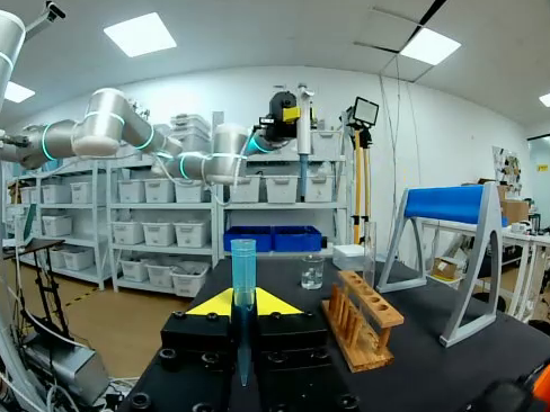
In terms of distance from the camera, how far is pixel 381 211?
263.6cm

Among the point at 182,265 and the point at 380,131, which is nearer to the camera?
the point at 182,265

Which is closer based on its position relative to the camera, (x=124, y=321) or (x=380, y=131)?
(x=124, y=321)

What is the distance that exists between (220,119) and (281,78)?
1.098m

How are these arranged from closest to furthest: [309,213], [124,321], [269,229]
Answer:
[124,321] → [269,229] → [309,213]

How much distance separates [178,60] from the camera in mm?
2244

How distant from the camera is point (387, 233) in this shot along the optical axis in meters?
2.644

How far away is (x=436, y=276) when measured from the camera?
190.3 centimetres

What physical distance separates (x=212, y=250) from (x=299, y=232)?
2.876 feet

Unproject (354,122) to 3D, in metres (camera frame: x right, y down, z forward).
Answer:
(0.678, -0.692, 1.827)

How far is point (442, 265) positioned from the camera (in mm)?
1869

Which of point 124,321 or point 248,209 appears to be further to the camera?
point 248,209

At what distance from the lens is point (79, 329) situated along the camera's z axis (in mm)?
1177

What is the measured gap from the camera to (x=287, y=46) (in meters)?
2.164

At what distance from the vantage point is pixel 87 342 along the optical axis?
1.058 m

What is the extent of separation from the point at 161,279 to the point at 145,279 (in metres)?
0.271

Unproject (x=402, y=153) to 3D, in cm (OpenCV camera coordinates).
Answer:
(163.9, -64.9, 265.6)

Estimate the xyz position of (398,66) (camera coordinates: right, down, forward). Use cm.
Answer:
(163.7, -174.2, 235.8)

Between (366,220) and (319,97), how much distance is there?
1.513 meters

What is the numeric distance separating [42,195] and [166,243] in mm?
2138

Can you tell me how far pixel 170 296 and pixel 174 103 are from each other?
7.362 ft

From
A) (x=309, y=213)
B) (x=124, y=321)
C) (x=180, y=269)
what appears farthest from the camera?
(x=309, y=213)

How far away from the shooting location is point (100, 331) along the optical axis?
125.1 centimetres
